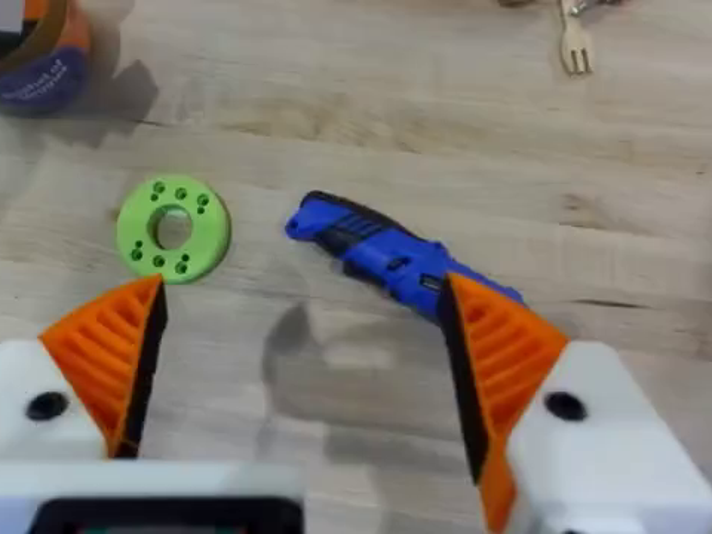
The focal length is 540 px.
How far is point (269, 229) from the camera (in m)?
0.45
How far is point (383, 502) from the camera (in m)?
0.41
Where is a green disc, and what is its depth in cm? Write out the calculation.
Pixel: (172, 192)
Edges: (117, 229), (229, 229)
Apparent size = 229 − 117 = 112 px
Physical size ≈ 9.1 cm
Depth = focal length × physical size ÷ apparent size = 540 × 9.1 ÷ 112 = 43.9 cm
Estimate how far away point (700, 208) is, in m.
0.43
